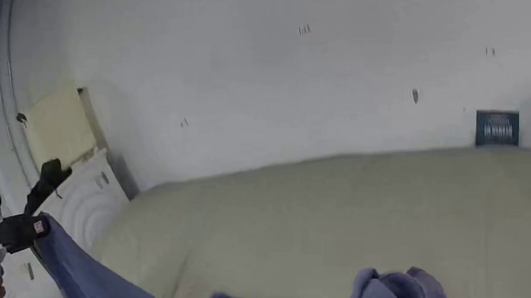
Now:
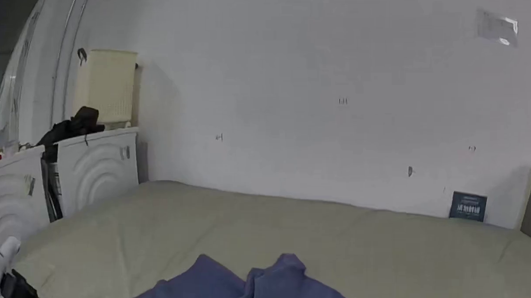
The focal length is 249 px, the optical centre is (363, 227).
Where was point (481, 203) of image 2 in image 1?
[513, 122]
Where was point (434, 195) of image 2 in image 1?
[452, 119]
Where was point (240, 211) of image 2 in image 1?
[223, 206]
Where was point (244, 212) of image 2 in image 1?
[227, 208]
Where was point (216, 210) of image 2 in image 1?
[198, 214]
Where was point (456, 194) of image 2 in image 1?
[480, 114]
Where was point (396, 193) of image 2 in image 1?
[405, 126]
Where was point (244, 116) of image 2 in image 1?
[200, 90]
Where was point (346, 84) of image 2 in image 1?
[303, 10]
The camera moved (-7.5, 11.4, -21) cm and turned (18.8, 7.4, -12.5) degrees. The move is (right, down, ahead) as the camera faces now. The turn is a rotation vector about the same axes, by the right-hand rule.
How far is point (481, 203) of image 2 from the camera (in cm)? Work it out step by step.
In image 1: (513, 122)
Lens distortion: too large to triangulate
Depth ≈ 112.2 cm
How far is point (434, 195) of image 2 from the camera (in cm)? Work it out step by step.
In image 1: (452, 119)
Lens distortion: too large to triangulate
Depth ≈ 113.0 cm
